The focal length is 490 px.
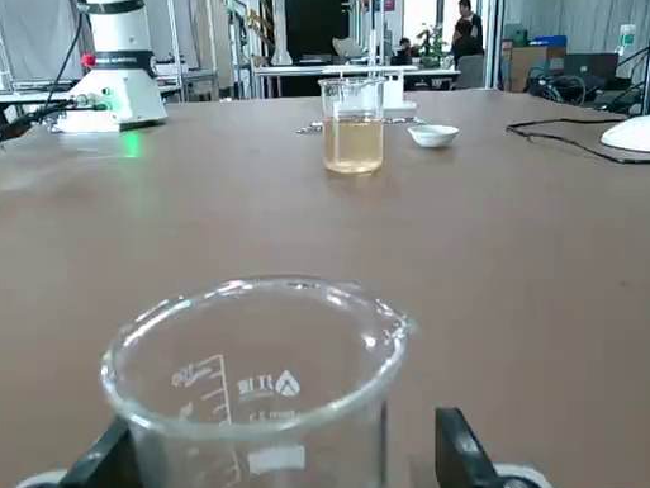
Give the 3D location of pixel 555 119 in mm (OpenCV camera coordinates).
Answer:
(405, -218, 858)

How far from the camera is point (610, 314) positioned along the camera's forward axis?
0.798 feet

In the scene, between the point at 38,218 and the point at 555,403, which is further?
the point at 38,218

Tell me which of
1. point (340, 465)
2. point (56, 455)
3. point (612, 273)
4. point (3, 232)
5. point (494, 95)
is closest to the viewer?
point (340, 465)

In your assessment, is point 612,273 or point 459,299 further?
point 612,273

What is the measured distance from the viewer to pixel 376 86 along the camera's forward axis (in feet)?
1.812

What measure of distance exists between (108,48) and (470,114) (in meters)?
0.748

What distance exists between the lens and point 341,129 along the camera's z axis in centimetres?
54.1

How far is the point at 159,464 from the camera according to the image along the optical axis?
0.115 m

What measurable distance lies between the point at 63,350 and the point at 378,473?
16.6cm

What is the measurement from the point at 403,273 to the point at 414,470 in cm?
15.4

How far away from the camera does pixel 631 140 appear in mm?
628

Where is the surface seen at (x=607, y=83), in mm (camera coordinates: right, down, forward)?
(745, -425, 1285)

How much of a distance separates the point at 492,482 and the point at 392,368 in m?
0.039

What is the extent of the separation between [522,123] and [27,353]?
0.835m

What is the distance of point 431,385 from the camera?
19.7 cm

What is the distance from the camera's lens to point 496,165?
1.877 feet

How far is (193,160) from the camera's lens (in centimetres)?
66.2

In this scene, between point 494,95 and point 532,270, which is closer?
point 532,270

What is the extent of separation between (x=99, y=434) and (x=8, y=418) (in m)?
0.040

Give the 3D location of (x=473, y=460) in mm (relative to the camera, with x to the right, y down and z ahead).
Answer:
(33, 48, 109)

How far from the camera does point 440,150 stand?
0.666 meters

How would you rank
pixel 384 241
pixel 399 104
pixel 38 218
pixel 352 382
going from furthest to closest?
pixel 399 104 → pixel 38 218 → pixel 384 241 → pixel 352 382
